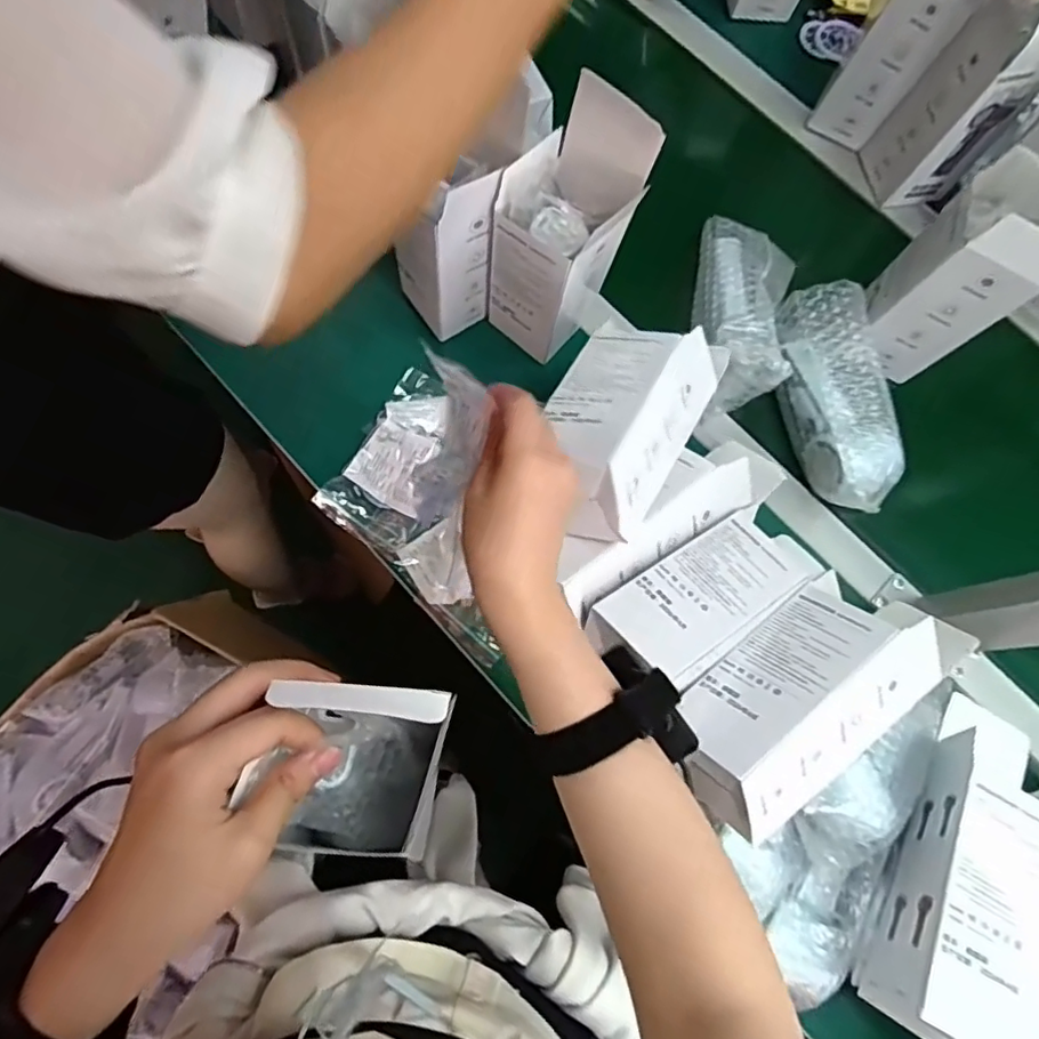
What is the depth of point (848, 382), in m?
0.577
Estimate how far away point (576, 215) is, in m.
0.499
